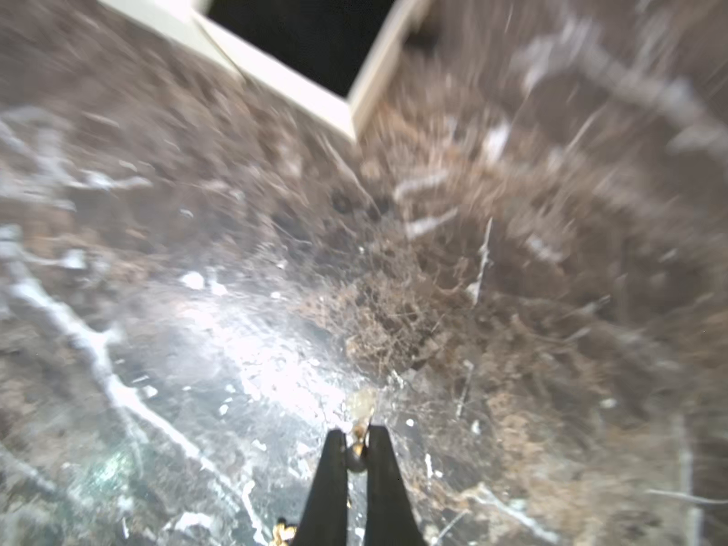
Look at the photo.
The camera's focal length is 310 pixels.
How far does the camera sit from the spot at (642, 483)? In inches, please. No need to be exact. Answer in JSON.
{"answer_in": 5}
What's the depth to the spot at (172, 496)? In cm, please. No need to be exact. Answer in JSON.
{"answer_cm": 15}
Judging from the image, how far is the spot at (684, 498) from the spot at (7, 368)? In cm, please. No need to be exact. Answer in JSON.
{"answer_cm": 33}
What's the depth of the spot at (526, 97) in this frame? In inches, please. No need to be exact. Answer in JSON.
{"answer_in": 5}
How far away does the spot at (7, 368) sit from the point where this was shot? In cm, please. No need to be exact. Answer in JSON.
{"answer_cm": 16}
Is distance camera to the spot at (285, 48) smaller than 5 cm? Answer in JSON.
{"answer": false}
